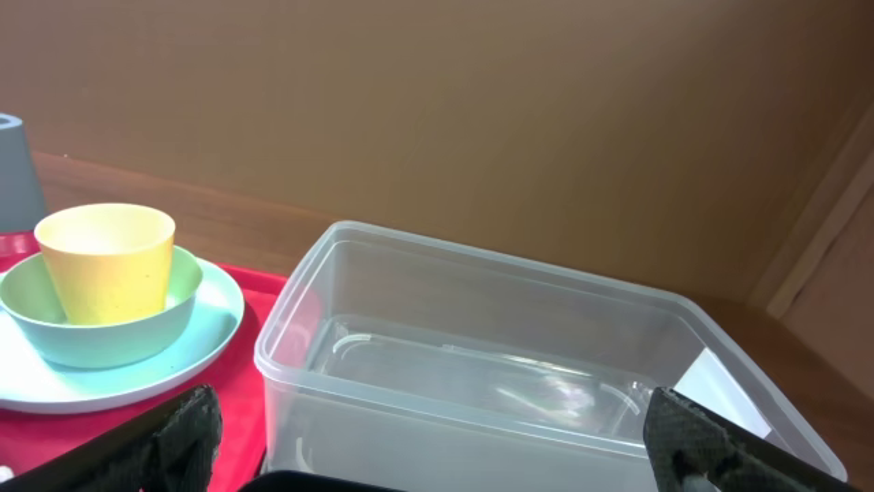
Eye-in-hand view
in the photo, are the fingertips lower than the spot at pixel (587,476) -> No.
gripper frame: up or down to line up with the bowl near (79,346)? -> Shift down.
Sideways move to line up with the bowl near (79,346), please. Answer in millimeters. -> Probably 221 mm left.
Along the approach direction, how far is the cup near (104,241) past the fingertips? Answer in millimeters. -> Still 205 mm.
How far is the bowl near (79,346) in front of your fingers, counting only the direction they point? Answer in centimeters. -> Approximately 14.9 cm.
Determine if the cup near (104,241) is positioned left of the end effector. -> yes
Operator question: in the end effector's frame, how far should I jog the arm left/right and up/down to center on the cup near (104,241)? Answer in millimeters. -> Move 230 mm left and 53 mm down.
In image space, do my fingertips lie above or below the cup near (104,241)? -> The fingertips appear below the cup near (104,241) in the picture.
